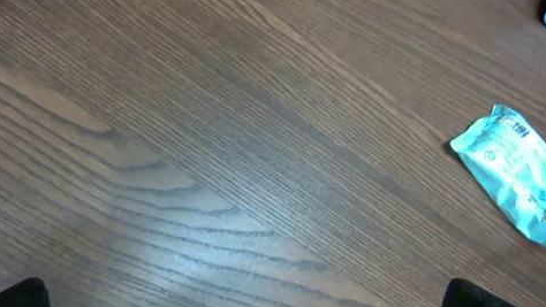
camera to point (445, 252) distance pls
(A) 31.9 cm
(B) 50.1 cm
A
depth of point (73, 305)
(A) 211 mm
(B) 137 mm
A
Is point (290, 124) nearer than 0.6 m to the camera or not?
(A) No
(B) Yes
B
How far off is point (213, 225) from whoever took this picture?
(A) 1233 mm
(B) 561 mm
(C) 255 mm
C
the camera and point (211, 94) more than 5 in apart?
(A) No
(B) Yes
B
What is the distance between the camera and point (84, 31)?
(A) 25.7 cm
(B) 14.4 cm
A
